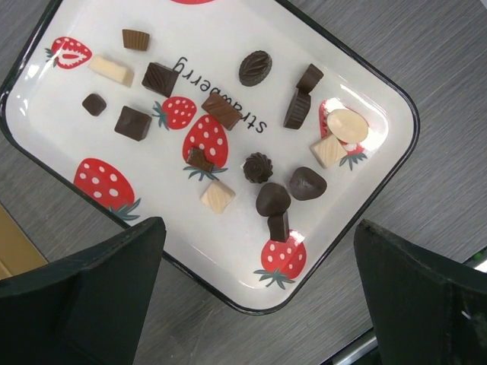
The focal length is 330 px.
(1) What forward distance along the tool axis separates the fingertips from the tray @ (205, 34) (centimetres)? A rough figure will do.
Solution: Approx. 23 cm.
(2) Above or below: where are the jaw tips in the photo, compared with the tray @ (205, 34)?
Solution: Below.
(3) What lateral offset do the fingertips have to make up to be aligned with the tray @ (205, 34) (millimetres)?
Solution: Left 51 mm.
